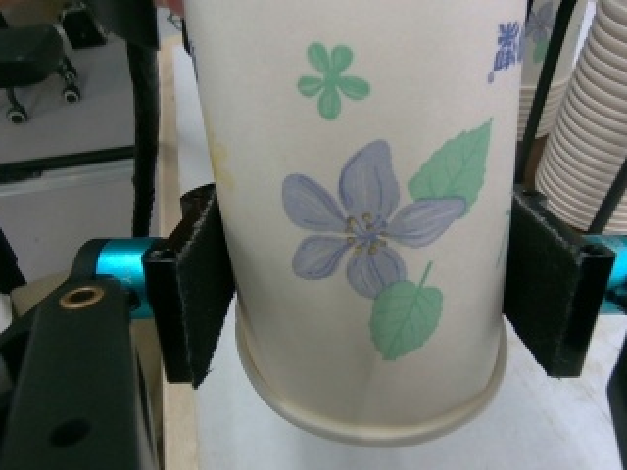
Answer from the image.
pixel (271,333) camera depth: 89 mm.
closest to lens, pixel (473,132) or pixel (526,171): Pixel (473,132).
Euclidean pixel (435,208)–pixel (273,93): 33 mm.
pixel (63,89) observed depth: 1771 mm.
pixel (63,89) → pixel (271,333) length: 2064 mm.
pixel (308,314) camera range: 82 mm.
